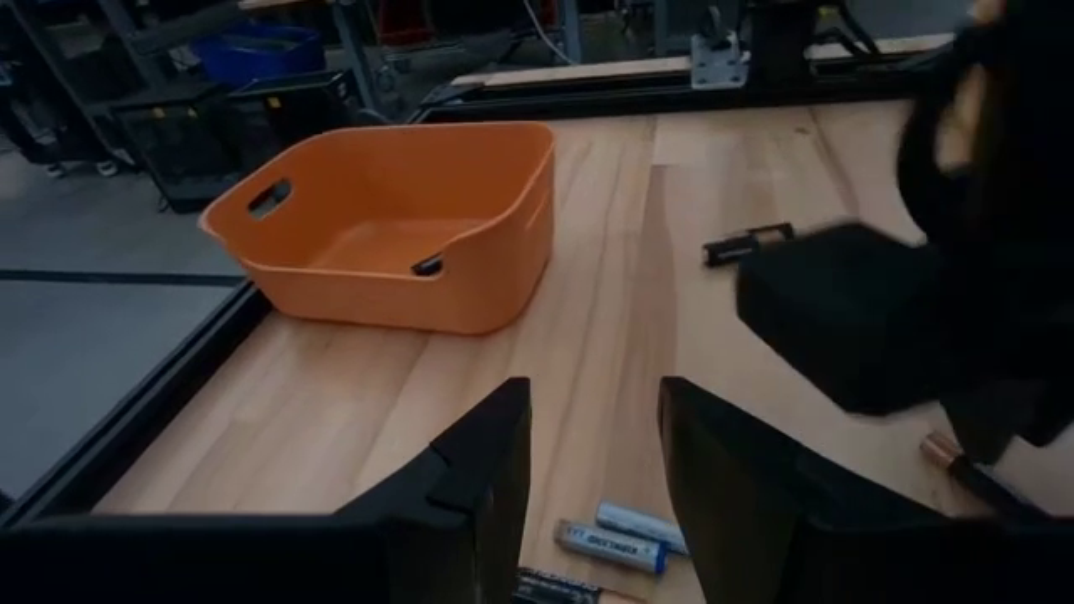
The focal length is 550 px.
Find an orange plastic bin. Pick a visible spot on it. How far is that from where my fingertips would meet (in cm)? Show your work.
Where the fingertips would meet: at (591, 402), depth ≈ 11.0 cm
Orange plastic bin: at (395, 218), depth ≈ 43.3 cm
Ahead = object depth - fingertip depth = 43.3 - 11.0 = 32.3 cm
Right of the fingertips ≈ -12.6 cm
Down from the fingertips ≈ -8.9 cm
Total distance = √(ahead² + right² + down²) = √(32.3² + (-12.6)² + (-8.9)²) = 35.8 cm
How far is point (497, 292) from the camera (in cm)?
29.8
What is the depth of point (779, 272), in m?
0.149
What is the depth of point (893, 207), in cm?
36.3
